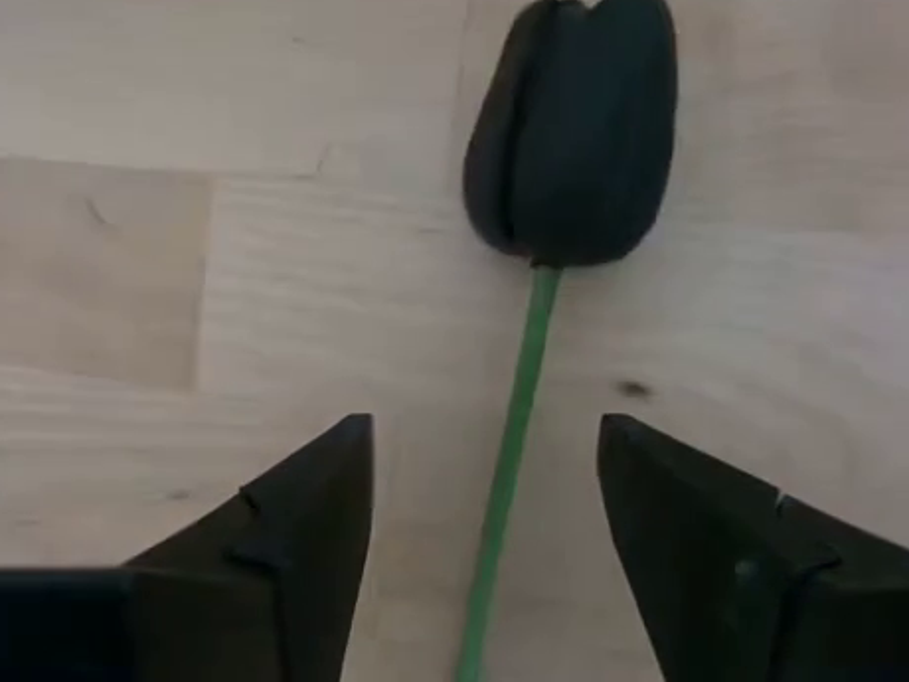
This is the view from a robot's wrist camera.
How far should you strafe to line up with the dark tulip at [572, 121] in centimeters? right by 1.4 cm
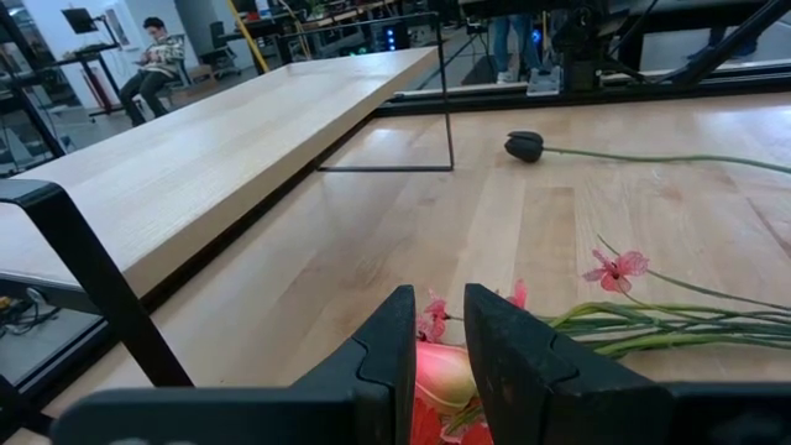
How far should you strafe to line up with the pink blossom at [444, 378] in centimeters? right by 1.1 cm
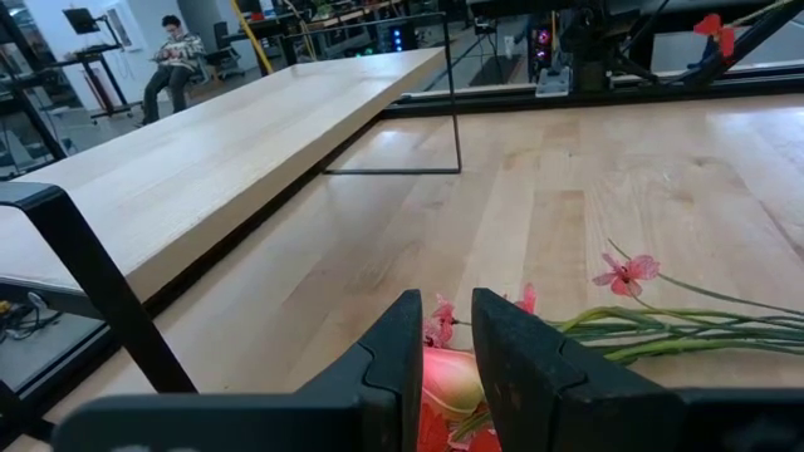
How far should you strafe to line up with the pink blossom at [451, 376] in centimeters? right by 1.1 cm
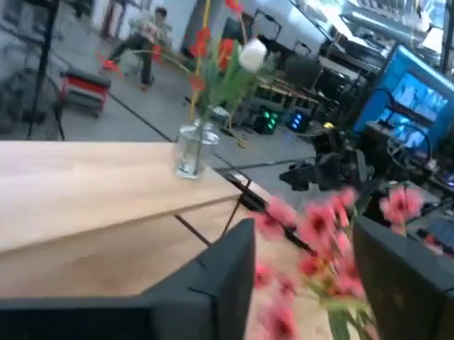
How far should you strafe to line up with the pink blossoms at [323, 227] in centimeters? right by 2.4 cm
